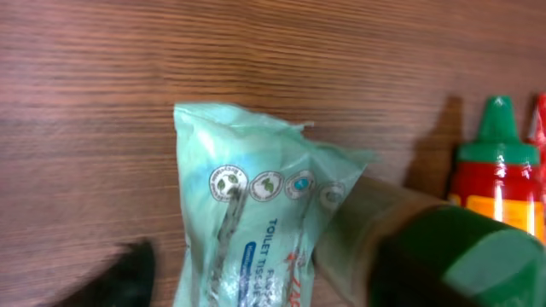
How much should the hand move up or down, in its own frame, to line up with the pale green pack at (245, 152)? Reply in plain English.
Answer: The TCP, moving up or down in gripper coordinates to center on the pale green pack at (245, 152), needs to go 0.021 metres up.
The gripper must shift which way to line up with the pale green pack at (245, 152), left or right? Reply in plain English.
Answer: In this image, the pale green pack at (245, 152) sits on the gripper's left.
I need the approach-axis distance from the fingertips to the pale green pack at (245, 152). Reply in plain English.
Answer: The fingertips would draw level with the pale green pack at (245, 152) after a forward move of 0.036 metres.
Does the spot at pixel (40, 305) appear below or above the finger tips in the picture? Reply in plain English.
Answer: In the picture, the spot at pixel (40, 305) is below the finger tips.
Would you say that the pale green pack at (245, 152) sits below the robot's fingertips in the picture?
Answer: No.
